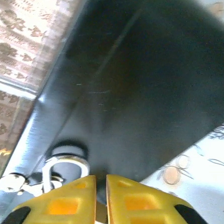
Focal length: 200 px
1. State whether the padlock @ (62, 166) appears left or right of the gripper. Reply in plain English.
Relative to the gripper, the padlock @ (62, 166) is on the left.
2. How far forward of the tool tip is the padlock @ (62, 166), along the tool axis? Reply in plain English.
The approach-axis offset between the TCP and the padlock @ (62, 166) is 1.6 cm.
